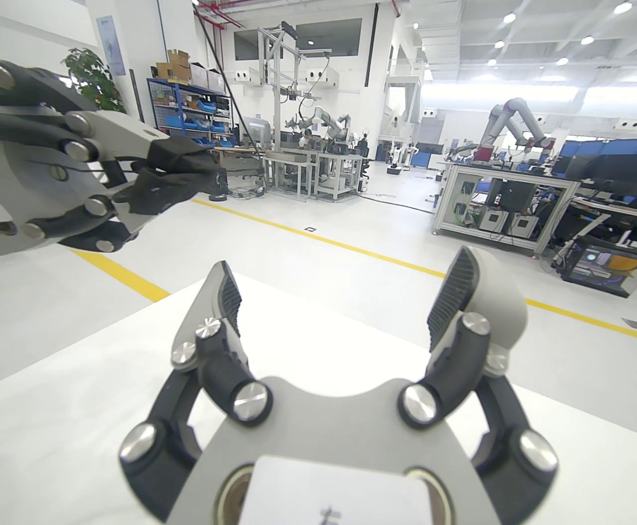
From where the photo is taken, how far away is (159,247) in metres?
1.987

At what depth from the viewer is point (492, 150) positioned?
8.889 ft

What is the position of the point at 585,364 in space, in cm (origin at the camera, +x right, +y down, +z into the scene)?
(147.9, 70.9, 131.7)

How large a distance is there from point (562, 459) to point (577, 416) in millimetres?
102

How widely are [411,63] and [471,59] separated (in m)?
1.436

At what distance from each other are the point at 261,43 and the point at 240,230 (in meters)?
3.052

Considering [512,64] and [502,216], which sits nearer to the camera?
[502,216]

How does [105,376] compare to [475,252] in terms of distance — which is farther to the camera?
[105,376]

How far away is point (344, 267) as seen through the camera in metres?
2.049

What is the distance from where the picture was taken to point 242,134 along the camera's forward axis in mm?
3867

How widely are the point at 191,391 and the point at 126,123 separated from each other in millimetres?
118

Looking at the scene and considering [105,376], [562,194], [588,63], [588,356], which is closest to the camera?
[105,376]

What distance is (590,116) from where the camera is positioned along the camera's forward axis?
4.895 meters

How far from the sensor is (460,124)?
5857mm

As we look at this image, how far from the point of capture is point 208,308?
0.090 meters

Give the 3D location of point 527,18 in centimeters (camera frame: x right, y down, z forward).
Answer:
(383.3, -459.7, 443.9)

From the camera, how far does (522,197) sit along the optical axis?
2.719 metres

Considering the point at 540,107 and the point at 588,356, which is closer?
the point at 588,356

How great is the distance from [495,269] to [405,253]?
2454 mm

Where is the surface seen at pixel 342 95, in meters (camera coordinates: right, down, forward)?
(0.122, -4.208, 6.171)

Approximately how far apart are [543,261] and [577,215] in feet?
1.940

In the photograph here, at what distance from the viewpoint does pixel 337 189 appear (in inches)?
157.79

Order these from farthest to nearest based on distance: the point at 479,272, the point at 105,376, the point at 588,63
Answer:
the point at 588,63, the point at 105,376, the point at 479,272
